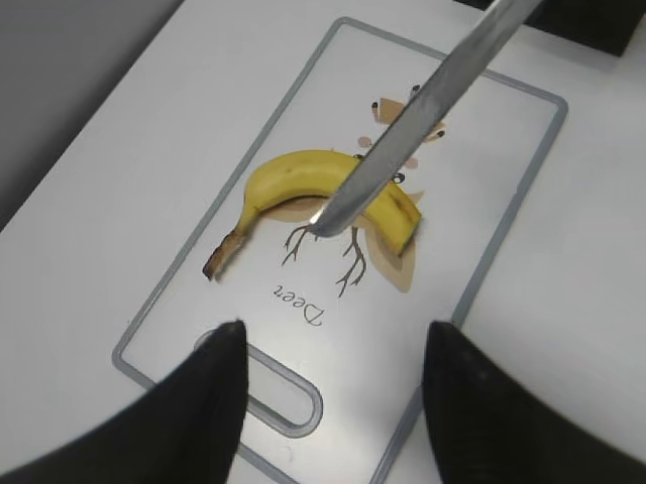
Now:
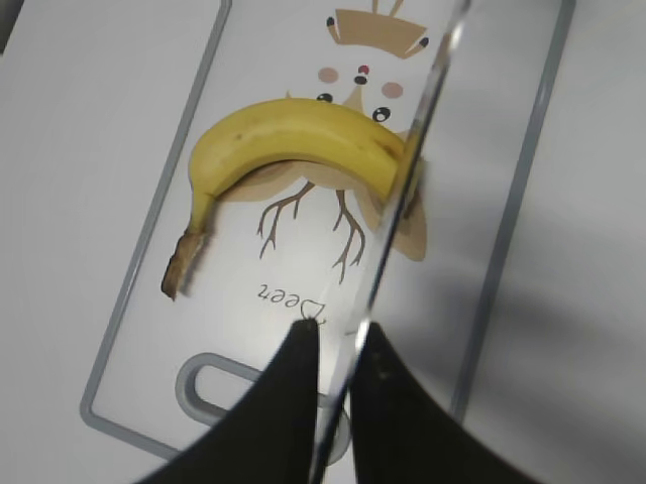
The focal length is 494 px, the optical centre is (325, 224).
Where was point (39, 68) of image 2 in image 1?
[151, 91]
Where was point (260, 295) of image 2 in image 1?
[275, 293]
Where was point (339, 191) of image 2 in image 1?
[354, 227]
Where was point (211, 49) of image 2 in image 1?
[282, 105]
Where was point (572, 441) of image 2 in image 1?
hidden
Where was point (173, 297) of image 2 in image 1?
[209, 279]
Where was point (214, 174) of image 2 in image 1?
[264, 194]
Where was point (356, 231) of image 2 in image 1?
[360, 260]
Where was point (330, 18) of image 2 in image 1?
[375, 103]
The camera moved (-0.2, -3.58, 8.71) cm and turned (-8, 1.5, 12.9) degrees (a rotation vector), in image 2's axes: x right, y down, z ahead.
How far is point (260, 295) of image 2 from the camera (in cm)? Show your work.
Same point in image 1: (275, 293)
Lens distortion: small
Corrected for the turn = (275, 293) rotated by (8, -1.5, -12.9) degrees = (271, 235)
Disparity in y = 235 − 295 = -60 px
Pixels from centre = 235 − 224 = 11 px
Depth = (focal length × move down − pixels from centre × move ahead) ÷ disparity = (494 × (-3.58) − 11 × 8.71) ÷ (-60) = (-1768.52 − 95.81) ÷ (-60) = -1864.33 ÷ (-60) = 31.1 cm
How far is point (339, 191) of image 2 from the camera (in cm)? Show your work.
Same point in image 1: (354, 227)
Lens distortion: small
Corrected for the turn = (354, 227) rotated by (8, -1.5, -12.9) degrees = (333, 153)
Disparity in y = 153 − 191 = -38 px
Pixels from centre = 153 − 224 = -71 px
Depth = (focal length × move down − pixels from centre × move ahead) ÷ disparity = (494 × (-3.58) − (-71) × 8.71) ÷ (-38) = (-1768.52 − (-618.41)) ÷ (-38) = -1150.11 ÷ (-38) = 30.3 cm
